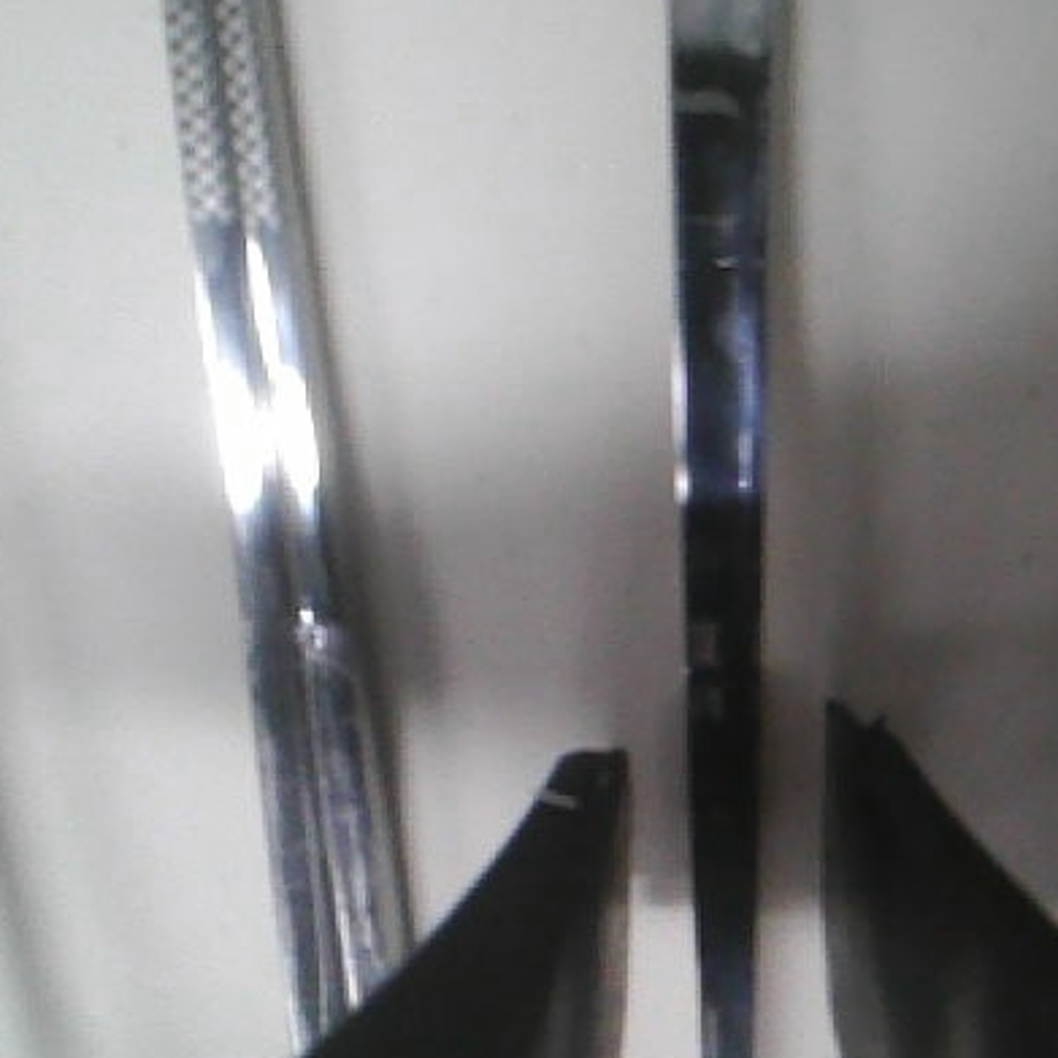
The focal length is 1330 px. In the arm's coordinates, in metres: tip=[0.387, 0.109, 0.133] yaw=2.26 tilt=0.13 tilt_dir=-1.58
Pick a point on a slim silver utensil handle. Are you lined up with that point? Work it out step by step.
Slim silver utensil handle: pixel (328, 810)
Going straight down, the gripper lands at: (752, 785)
Gap right in the picture: about -0.043 m
Gap up in the picture: about -0.003 m
Picture right, in the arm's axes = (cos(yaw), sin(yaw)) = (cos(2.26), sin(2.26)) = (-0.636, 0.772)
Picture up, in the arm's axes = (-sin(yaw), cos(yaw)) = (-0.772, -0.636)
Move = gap right * picture right + gap up * picture up = -0.043 * (-0.636, 0.772) + (-0.003) * (-0.772, -0.636) = (0.030, -0.031) m
New position = tip + move = (0.387, 0.109) + (0.030, -0.031) = (0.417, 0.078) m
Length of the move = sqrt(0.030^2 + (-0.031)^2) = 0.043 m
Lined up (within 0.02 m)? 0.043 >= 0.02, so no
